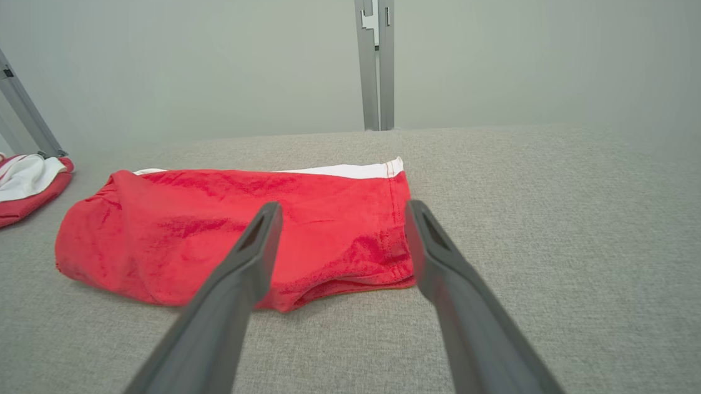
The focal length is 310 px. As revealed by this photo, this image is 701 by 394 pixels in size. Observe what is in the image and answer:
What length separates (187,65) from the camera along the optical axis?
720 mm

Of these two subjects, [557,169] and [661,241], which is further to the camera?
[557,169]

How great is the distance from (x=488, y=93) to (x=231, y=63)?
0.60 metres

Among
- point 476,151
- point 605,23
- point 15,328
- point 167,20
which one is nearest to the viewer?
point 15,328

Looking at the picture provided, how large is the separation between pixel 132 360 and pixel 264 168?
0.23 meters

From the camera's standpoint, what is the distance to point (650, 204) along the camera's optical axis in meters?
0.28

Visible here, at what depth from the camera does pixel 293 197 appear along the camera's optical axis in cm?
29.7

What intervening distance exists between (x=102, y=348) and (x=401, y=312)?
212 millimetres

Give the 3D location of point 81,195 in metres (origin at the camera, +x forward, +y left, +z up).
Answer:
(0.370, 0.347, 0.001)

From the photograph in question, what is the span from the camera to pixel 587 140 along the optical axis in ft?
1.26

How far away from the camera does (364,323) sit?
20.6cm

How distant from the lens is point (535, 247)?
0.806 ft

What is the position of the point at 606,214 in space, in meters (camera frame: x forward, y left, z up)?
(0.270, -0.218, -0.015)

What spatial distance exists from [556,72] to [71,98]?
1236 millimetres

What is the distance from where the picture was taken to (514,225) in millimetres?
265

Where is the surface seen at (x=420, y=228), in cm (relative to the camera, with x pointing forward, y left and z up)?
(9.4, -2.1, -0.9)

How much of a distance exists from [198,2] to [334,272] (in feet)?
2.36

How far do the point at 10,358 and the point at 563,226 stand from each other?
1.452ft

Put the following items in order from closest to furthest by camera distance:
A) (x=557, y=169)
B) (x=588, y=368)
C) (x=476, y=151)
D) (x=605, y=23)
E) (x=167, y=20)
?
(x=588, y=368), (x=557, y=169), (x=476, y=151), (x=605, y=23), (x=167, y=20)

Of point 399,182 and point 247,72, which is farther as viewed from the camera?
point 247,72

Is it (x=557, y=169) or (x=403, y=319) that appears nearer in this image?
(x=403, y=319)

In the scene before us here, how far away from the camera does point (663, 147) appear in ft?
1.18

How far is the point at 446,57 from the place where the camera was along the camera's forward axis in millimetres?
662
